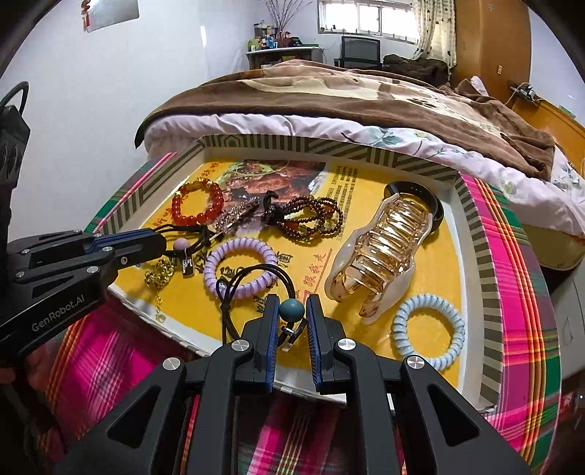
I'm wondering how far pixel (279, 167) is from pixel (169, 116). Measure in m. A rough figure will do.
approx 0.58 meters
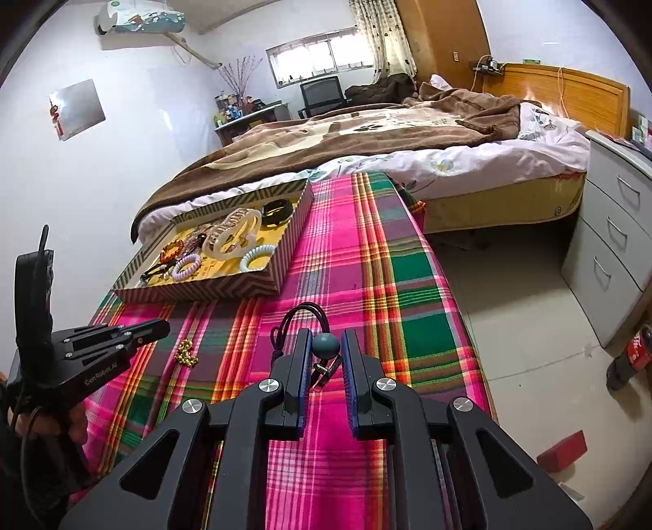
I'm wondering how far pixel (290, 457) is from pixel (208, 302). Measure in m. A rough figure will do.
approx 0.20 meters
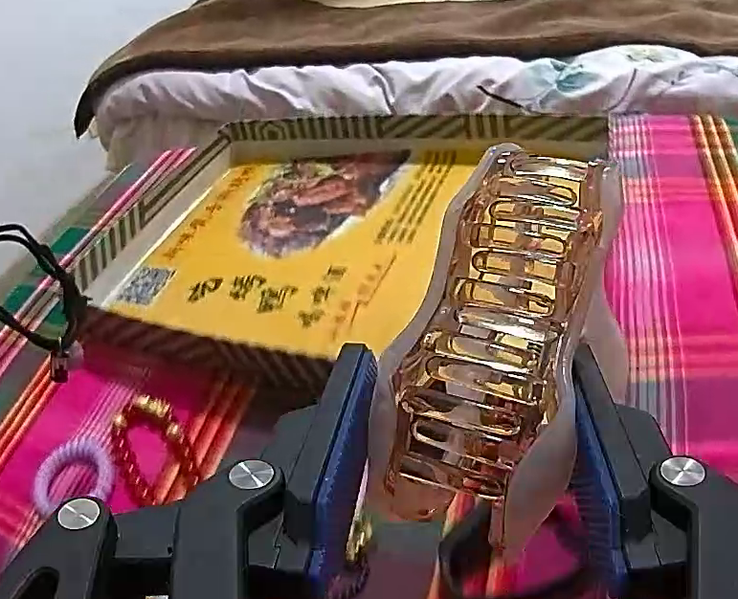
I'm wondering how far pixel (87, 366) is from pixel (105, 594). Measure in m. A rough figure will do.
approx 0.32 meters
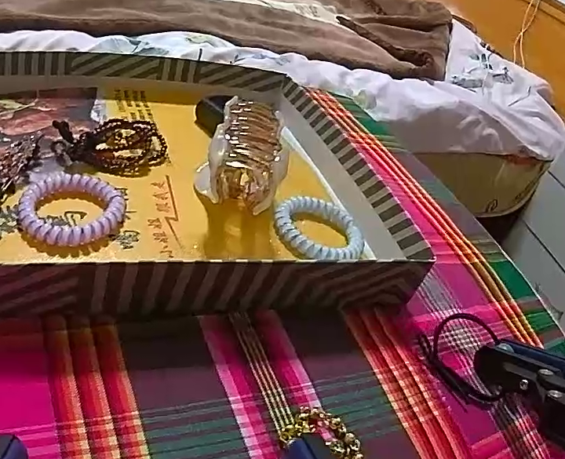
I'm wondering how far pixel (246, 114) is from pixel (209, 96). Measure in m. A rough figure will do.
approx 0.09 meters
